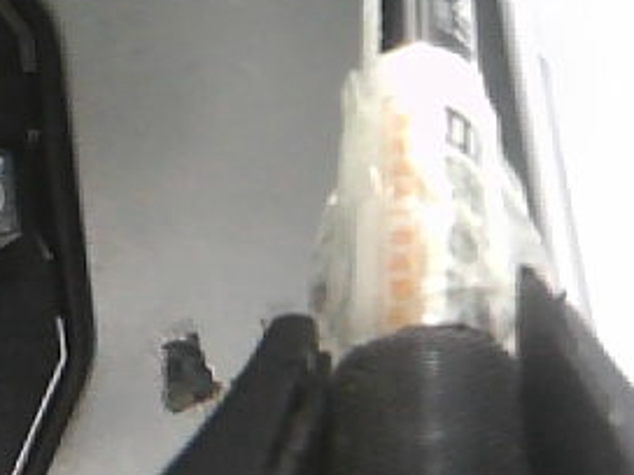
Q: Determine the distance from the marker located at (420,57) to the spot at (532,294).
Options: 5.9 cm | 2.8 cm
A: 2.8 cm
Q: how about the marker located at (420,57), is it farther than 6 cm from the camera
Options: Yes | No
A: Yes
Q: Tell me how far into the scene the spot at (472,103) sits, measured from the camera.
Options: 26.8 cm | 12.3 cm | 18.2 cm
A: 12.3 cm
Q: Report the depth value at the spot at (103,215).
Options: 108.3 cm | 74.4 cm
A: 108.3 cm
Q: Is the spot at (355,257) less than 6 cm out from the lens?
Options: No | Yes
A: No
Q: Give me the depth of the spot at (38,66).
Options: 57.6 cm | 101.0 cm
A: 101.0 cm
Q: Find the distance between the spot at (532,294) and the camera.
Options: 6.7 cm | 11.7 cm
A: 11.7 cm
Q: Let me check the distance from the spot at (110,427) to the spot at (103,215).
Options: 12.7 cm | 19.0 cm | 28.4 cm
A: 19.0 cm
